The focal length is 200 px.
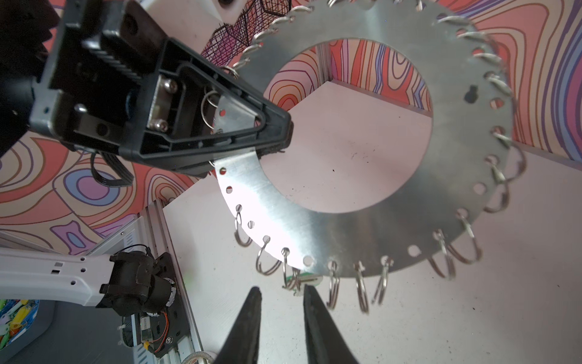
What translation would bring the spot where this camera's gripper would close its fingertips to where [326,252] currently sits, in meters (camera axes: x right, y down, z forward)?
(0.023, -0.019, 0.001)

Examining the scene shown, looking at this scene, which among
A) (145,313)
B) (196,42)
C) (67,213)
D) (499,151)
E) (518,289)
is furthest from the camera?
(67,213)

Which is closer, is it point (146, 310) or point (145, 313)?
point (146, 310)

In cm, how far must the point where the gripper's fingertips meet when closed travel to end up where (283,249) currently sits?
2.0

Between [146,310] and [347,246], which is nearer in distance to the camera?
[347,246]

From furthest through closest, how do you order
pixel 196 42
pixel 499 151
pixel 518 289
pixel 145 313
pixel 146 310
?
pixel 145 313 → pixel 146 310 → pixel 518 289 → pixel 196 42 → pixel 499 151

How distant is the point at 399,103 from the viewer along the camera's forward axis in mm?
594

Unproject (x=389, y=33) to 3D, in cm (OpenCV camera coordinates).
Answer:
(5.6, -7.0, 10.3)

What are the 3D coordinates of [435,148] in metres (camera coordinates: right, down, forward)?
(0.068, -0.013, 0.089)

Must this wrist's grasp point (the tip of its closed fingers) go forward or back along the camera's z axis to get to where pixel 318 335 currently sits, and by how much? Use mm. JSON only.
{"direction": "back", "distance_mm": 30}

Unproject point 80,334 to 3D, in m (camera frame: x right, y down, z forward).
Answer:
(-0.448, 0.323, 0.458)

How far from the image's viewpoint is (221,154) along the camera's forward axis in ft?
0.38

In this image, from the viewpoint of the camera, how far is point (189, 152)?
10.8 cm

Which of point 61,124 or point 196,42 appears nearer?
point 61,124

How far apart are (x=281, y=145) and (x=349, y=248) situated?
61 millimetres

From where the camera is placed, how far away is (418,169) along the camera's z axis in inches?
3.51

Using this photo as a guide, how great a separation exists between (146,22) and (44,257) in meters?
0.38

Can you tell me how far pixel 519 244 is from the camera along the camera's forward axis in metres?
0.33

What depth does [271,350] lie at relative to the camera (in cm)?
34.2

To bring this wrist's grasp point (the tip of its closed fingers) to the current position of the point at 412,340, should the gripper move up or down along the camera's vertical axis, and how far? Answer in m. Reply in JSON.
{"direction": "down", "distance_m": 0.168}

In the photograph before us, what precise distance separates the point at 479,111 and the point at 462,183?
3.0 centimetres

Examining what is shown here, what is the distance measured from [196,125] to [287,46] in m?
0.07

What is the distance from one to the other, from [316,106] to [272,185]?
2.118 ft

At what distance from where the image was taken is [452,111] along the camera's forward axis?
8.9 centimetres

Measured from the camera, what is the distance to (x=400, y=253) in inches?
3.38

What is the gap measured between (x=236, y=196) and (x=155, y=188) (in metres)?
0.64

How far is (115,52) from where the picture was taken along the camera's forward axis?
98 millimetres
